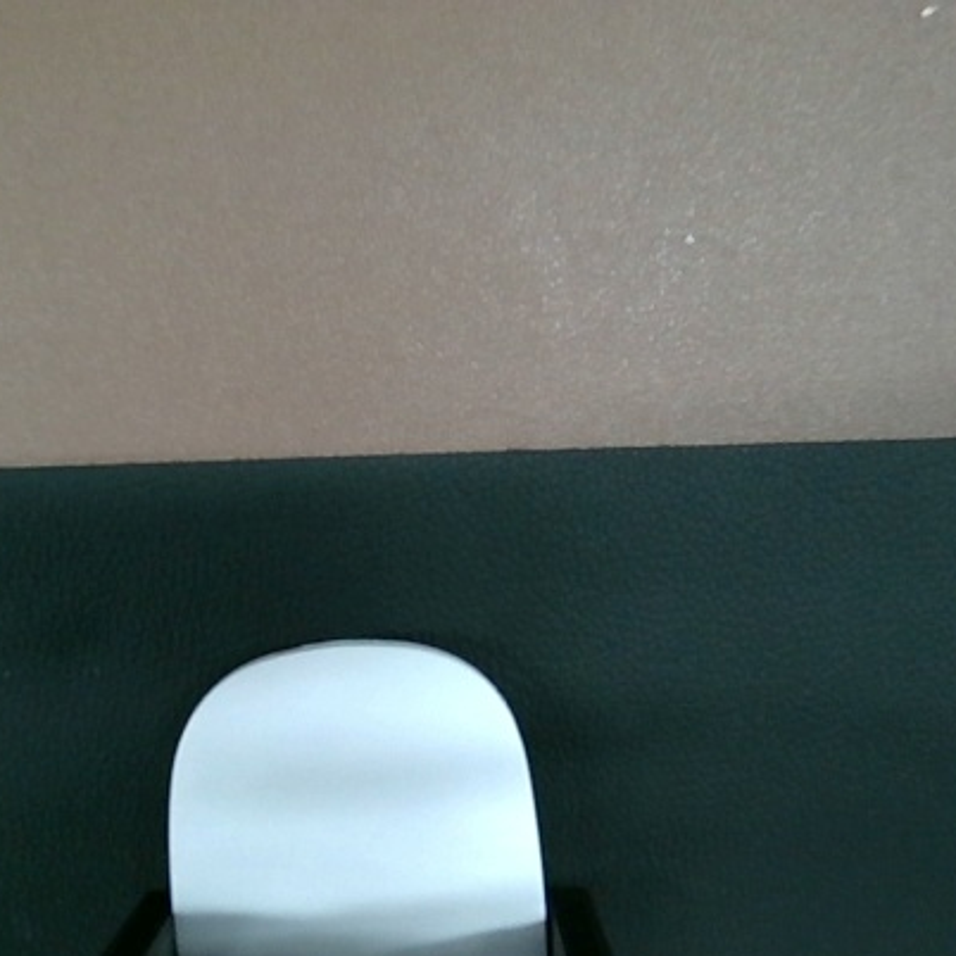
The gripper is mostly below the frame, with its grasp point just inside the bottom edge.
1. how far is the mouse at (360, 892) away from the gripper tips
around 0.7 inches
